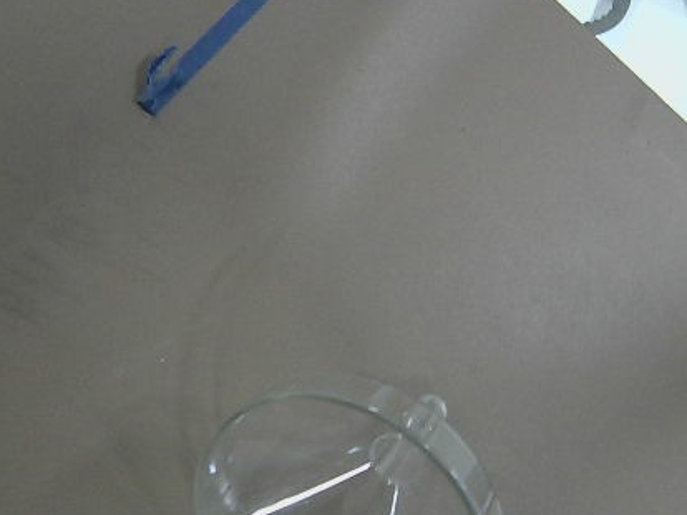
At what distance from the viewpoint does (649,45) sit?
621 millimetres

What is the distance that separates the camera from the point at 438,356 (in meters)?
0.357

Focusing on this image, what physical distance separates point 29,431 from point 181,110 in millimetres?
149

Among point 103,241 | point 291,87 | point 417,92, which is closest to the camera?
point 103,241

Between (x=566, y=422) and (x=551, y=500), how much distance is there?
0.039 metres

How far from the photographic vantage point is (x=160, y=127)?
13.28 inches

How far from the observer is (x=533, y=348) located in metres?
0.378

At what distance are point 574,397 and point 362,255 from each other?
12.9cm

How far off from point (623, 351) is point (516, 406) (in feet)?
0.244

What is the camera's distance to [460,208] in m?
0.385

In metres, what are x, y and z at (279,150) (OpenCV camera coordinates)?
(-0.029, -0.049, 0.356)

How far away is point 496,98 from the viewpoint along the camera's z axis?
0.414 meters

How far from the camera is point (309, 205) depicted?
354 millimetres

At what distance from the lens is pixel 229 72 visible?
0.358 meters

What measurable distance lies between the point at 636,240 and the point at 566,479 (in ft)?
0.461

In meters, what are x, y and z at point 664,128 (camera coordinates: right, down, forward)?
(0.188, -0.075, 0.456)

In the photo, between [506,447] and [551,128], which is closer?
[506,447]

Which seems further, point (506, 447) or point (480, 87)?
point (480, 87)

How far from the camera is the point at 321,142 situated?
36.5cm

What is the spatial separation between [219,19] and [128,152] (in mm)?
82

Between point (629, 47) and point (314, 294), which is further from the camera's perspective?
point (629, 47)

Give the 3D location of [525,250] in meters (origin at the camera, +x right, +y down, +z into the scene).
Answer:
(0.092, -0.004, 0.393)

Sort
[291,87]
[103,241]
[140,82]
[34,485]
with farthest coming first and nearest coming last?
[291,87], [140,82], [103,241], [34,485]
